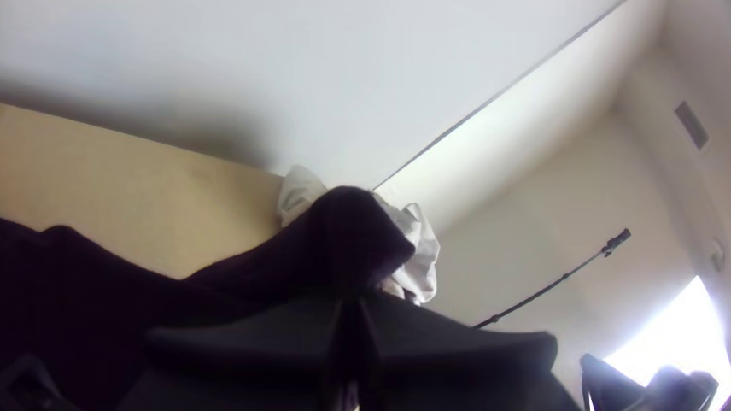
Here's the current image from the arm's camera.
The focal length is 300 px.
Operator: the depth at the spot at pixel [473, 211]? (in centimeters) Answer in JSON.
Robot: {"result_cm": 162.4}
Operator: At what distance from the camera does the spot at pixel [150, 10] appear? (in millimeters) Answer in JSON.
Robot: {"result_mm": 241}
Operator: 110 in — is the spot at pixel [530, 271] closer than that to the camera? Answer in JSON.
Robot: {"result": true}
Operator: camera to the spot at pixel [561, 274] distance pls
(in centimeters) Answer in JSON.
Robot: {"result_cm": 128.7}
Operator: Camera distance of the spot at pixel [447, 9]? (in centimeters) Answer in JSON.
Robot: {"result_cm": 44.7}
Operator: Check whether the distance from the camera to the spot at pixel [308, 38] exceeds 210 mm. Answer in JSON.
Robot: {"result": true}
